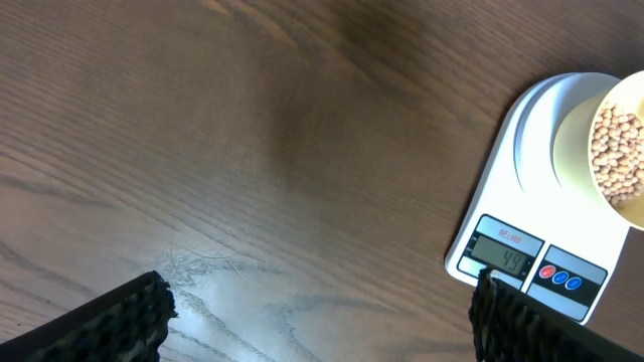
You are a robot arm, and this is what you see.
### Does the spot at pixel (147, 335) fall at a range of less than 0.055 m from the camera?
No

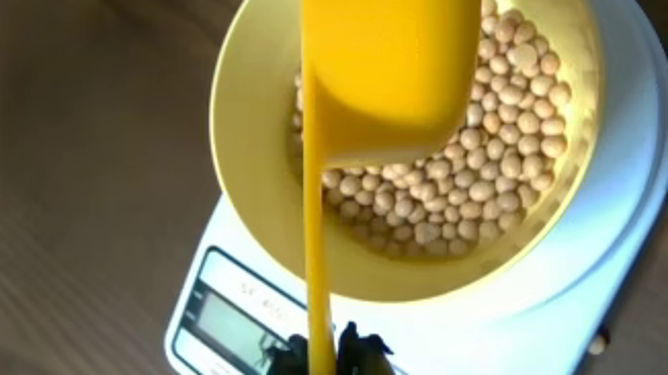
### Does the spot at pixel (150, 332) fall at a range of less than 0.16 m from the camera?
No

